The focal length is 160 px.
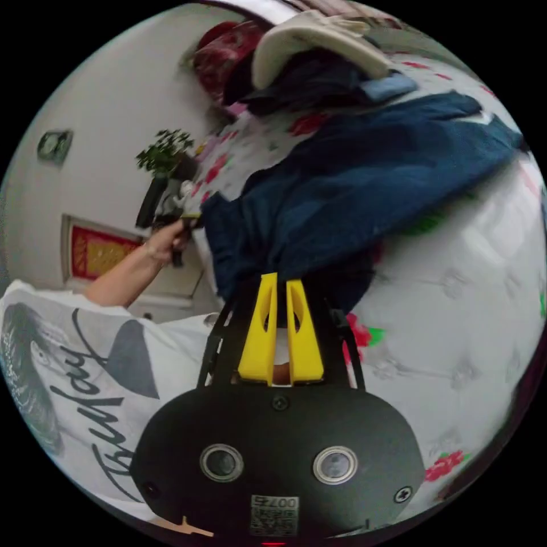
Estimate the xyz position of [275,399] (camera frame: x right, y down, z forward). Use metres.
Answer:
(0.001, 0.042, 0.044)

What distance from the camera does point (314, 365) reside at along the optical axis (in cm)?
5.9

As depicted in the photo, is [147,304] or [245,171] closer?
[245,171]

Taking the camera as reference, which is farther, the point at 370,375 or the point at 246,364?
the point at 370,375

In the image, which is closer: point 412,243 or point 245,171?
point 412,243

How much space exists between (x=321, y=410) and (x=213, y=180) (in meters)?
0.82

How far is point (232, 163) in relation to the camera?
1.873 feet

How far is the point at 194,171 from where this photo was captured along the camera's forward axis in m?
0.88

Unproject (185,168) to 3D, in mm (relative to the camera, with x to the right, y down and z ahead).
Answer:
(-561, -674, 822)

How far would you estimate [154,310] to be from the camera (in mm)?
1711

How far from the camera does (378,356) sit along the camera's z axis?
15.2 centimetres

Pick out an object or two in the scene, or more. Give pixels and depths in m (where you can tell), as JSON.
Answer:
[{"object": "bed", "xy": [467, 268]}, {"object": "jeans", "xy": [370, 171]}, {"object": "potted plant", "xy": [165, 153], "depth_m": 0.732}, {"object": "cream garment", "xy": [313, 39]}]

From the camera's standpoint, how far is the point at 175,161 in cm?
76.9

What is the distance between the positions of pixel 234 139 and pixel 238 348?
995 millimetres

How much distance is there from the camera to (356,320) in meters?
0.18

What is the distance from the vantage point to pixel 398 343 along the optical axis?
5.55 inches

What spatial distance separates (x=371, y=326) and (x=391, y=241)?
0.11 meters

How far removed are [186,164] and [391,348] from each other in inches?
48.88
